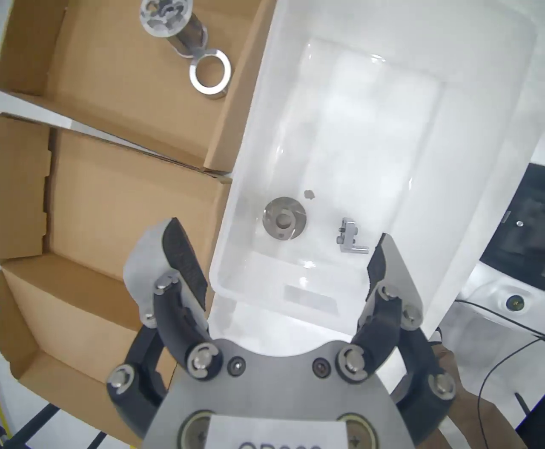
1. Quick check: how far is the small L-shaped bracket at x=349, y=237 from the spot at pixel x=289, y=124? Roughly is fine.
15cm
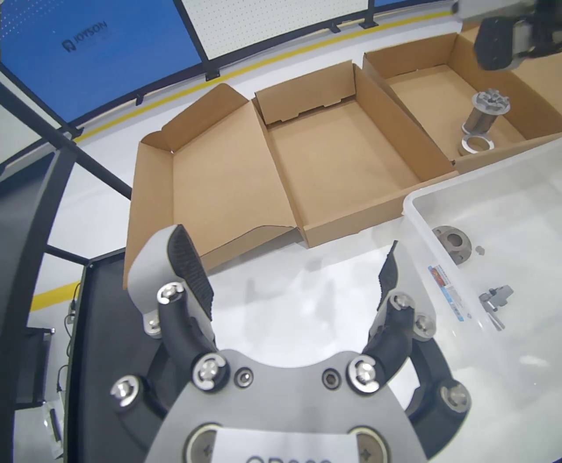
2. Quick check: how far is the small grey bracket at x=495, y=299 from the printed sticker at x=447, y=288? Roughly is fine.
9cm
